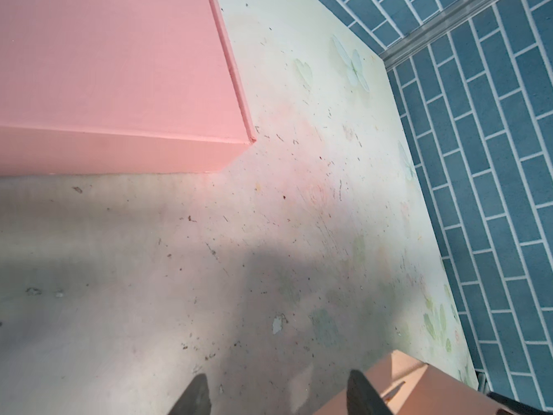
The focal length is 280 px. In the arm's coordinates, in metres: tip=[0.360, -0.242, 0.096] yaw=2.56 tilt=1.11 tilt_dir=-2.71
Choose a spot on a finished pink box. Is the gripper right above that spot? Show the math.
Finished pink box: at (62, 63)
Spot straight below the gripper: (157, 373)
Gap right in the image ≈ -0.077 m
Gap up in the image ≈ 0.108 m
Image right, in the arm's axes = (cos(yaw), sin(yaw)) = (cos(2.56), sin(2.56)) = (-0.836, 0.549)
Image up, in the arm's axes = (-sin(yaw), cos(yaw)) = (-0.549, -0.836)
Move = gap right × image right + gap up × image up = -0.077 × (-0.836, 0.549) + 0.108 × (-0.549, -0.836) = (0.005, -0.133) m
Target = tip + move = (0.360, -0.242) + (0.005, -0.133) = (0.365, -0.375) m
Length of the move = √(0.005² + (-0.133)²) = 0.133 m
Lined up (within 0.02 m)? 0.133 ≥ 0.02, so no
